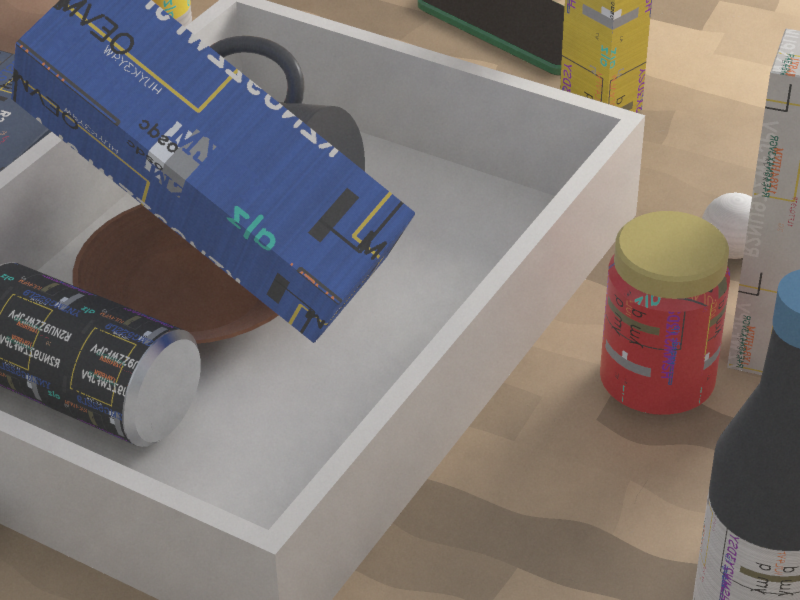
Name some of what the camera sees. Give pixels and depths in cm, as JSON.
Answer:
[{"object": "box", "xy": [209, 154], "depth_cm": 88.9}, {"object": "jar", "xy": [665, 312], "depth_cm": 90.8}]

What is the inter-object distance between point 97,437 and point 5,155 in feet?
0.67

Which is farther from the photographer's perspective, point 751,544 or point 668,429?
point 668,429

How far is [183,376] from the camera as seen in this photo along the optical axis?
0.94 metres

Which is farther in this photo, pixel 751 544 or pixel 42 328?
pixel 42 328

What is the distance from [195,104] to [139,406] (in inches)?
6.23

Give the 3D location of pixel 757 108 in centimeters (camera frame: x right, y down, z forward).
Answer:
(24.2, -12.9, 118.8)

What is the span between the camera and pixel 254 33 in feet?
3.83

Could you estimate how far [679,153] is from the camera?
1.15 meters

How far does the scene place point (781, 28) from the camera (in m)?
1.26

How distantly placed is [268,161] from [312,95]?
0.28m

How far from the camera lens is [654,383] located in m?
0.94

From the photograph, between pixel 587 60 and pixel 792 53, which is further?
pixel 587 60

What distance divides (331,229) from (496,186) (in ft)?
0.82

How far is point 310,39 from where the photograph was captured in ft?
3.75

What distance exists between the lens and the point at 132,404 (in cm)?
90.4

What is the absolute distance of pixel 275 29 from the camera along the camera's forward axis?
115.4cm

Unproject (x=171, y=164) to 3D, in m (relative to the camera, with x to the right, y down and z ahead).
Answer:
(-0.115, -0.068, 0.882)
